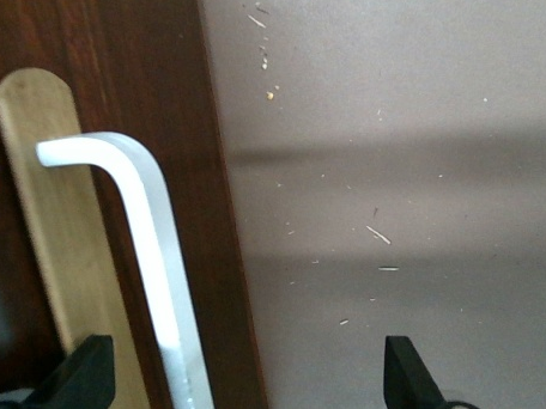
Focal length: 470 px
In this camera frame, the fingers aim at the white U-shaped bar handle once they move up.
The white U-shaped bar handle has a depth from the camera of 12.9 cm.
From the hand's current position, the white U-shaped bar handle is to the left.
